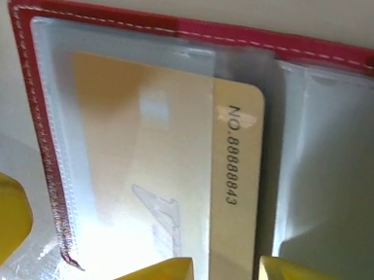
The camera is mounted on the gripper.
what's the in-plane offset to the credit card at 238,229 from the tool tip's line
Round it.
right: 0 cm / up: 1 cm
